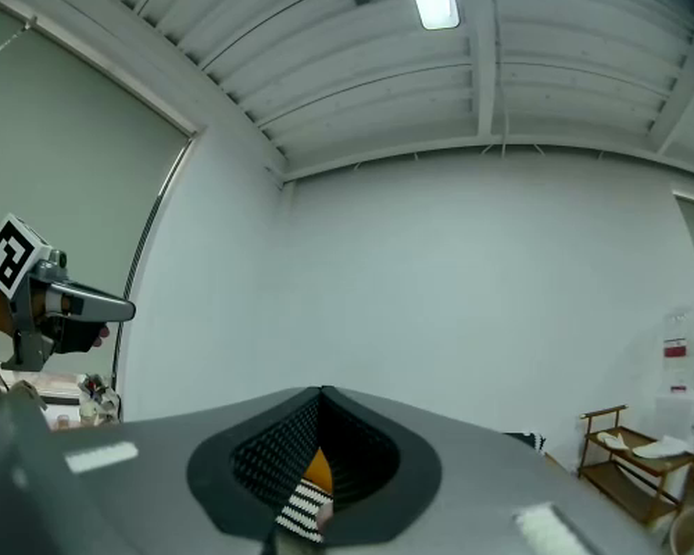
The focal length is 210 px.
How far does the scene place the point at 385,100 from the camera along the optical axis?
53.56 inches

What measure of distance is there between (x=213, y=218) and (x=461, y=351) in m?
1.972

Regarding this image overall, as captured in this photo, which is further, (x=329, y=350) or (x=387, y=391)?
(x=329, y=350)

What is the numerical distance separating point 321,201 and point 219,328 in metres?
1.453

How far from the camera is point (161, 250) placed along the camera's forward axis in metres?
1.054

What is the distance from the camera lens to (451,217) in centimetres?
145.0

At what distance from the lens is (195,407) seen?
1.146 m

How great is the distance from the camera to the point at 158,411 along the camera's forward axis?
90.8 centimetres

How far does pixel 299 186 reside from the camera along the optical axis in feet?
7.111

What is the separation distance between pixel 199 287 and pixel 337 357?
113.4 cm

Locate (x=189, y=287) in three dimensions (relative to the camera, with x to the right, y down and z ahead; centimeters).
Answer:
(-109.1, 6.3, 122.4)

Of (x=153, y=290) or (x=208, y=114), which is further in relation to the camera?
(x=208, y=114)

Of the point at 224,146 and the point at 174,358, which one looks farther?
the point at 224,146

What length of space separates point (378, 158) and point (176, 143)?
1.757 metres

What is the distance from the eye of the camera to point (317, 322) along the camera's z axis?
5.272 ft

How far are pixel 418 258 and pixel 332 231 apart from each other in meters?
0.768

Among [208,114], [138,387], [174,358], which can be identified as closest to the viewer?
[138,387]

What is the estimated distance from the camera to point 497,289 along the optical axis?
120.3 centimetres

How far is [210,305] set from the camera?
4.474ft

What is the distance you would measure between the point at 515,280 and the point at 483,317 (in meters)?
0.318

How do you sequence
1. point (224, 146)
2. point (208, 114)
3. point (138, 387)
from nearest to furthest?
point (138, 387) < point (208, 114) < point (224, 146)

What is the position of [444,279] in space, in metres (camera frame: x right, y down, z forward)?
(0.652, 0.010, 1.351)

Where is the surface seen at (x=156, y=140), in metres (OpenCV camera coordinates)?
(-1.392, -1.063, 1.047)
